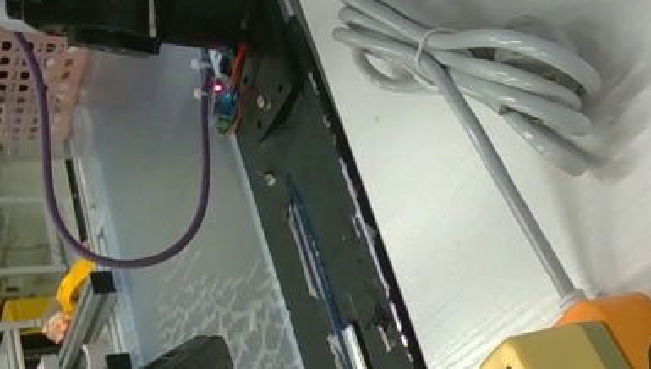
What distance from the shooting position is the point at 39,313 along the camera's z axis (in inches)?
175.60

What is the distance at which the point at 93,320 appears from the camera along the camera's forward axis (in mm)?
940

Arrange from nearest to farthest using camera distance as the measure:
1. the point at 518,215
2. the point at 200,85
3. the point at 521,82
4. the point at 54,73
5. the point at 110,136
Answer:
1. the point at 521,82
2. the point at 518,215
3. the point at 200,85
4. the point at 110,136
5. the point at 54,73

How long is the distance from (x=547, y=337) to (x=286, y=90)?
31.1 centimetres

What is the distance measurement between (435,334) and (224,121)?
276 mm

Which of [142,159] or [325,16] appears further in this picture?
[142,159]

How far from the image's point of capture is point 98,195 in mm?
957

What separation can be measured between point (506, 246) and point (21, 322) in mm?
4001

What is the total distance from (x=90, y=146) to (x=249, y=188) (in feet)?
1.549

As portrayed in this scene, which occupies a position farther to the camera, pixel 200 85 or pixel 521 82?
pixel 200 85

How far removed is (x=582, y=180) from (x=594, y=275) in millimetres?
40

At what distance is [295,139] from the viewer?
0.508 metres

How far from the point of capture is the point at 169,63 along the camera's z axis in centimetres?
72.3

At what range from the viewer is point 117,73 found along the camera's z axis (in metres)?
0.876

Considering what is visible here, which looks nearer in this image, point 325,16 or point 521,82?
point 521,82

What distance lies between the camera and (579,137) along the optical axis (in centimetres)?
29.6

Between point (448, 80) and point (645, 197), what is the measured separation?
9.9 centimetres

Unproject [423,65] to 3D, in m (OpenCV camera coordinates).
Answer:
(0.045, -0.053, 0.331)

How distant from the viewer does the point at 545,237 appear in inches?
11.42

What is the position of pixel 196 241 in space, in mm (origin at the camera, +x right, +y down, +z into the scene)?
(-110, 52, 668)

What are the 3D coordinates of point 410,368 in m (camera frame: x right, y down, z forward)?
(0.047, 0.102, 0.397)

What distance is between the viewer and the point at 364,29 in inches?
14.64

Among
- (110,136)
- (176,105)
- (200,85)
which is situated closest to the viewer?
(200,85)
